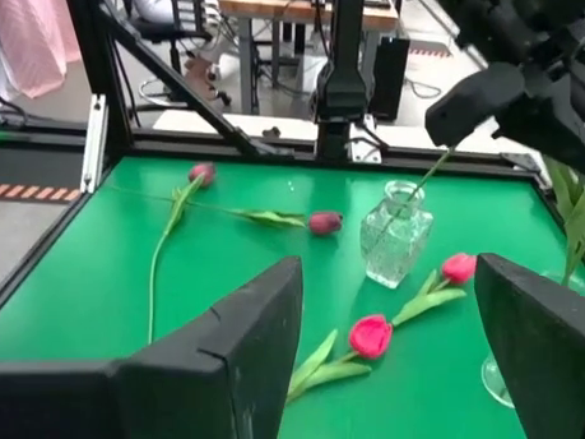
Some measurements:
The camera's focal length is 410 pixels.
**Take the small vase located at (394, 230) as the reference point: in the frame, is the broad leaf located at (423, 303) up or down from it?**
down

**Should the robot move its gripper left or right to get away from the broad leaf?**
left

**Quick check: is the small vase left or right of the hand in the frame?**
right

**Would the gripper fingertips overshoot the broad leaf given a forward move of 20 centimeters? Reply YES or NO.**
NO

